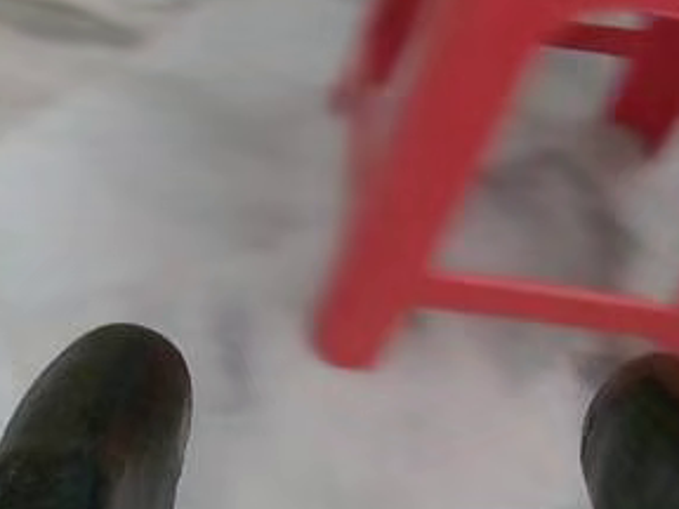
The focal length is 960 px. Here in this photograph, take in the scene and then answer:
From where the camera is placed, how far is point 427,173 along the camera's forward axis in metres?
0.638

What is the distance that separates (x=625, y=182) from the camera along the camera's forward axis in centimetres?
97.0

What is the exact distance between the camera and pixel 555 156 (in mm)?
979

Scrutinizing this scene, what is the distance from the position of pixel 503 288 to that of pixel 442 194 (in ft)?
0.406

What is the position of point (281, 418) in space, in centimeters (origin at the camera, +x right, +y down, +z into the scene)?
(-4.9, 13.9, 79.3)

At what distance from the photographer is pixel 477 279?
741mm

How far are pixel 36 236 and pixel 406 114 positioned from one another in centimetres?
39.4

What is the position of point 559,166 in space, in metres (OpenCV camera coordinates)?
(0.219, -0.085, 0.972)

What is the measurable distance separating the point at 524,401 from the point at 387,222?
242 millimetres

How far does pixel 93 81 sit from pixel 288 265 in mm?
277

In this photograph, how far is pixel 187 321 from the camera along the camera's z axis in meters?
0.827

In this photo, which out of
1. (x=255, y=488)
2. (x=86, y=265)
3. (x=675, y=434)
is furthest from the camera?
(x=86, y=265)

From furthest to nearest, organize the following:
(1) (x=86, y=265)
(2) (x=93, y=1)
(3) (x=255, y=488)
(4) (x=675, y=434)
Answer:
1. (2) (x=93, y=1)
2. (1) (x=86, y=265)
3. (3) (x=255, y=488)
4. (4) (x=675, y=434)

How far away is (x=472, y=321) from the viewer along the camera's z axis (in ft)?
2.840

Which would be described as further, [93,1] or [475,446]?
[93,1]

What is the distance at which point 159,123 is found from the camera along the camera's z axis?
3.063 feet

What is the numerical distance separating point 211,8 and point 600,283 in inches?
19.27

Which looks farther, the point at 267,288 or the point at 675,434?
the point at 267,288

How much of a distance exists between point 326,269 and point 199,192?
141 millimetres

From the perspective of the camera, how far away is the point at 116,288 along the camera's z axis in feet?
2.741

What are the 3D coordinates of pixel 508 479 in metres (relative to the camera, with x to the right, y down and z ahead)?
(0.142, 0.190, 0.792)

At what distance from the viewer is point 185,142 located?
36.44 inches

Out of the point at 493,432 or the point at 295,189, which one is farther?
the point at 295,189
